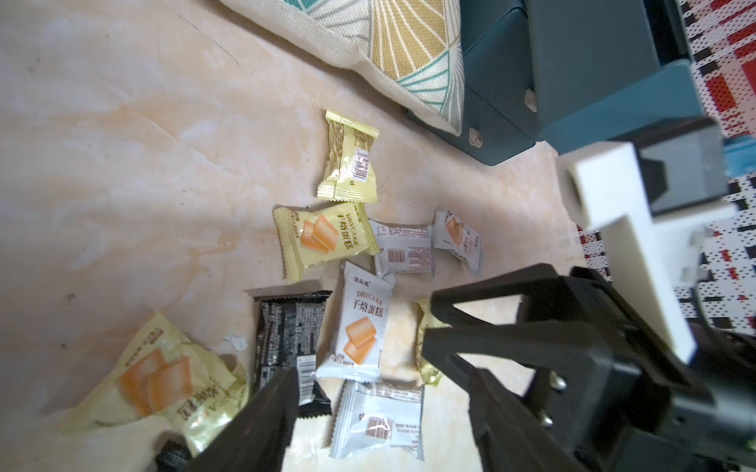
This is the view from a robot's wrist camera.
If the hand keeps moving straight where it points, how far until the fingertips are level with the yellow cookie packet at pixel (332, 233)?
13.2 cm.

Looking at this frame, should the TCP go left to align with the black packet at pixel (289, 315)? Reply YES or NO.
YES.

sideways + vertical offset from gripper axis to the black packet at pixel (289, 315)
6.3 cm left, 4.2 cm down.

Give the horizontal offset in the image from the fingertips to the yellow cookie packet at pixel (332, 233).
4.1 cm left.

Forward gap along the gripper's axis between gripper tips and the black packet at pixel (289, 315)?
7.7 cm.

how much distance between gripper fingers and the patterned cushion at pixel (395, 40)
20.9 cm.

